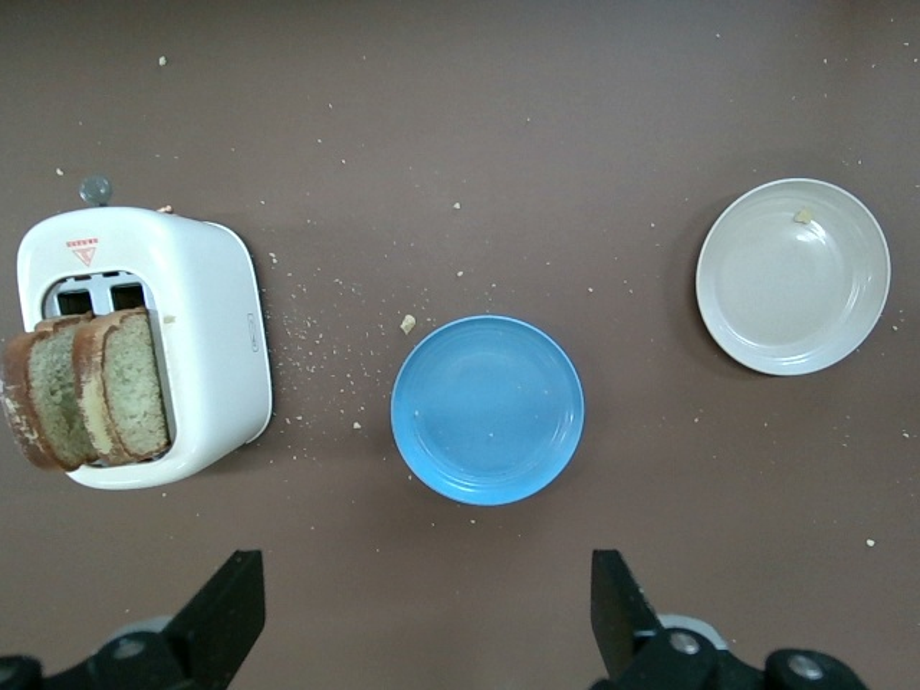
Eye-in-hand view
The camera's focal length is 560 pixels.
**Question:** Between the blue plate at x=486, y=413 and the bread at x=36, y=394, which object is the closer one to the gripper's fingertips?
**Answer:** bread

**Question:** Taking the blue plate at x=486, y=413 as the fixed target, in which direction, right or left, must the toaster travel within the frame?
**Answer:** right

**Question:** If the robot picked up the blue plate at x=486, y=413, which way would it have to carry it in the image to reach the toaster, down or up?
**Answer:** up

**Question:** Does a forward translation of 20 centimeters carry the gripper's fingertips past the point level with the toaster?
**Answer:** No.

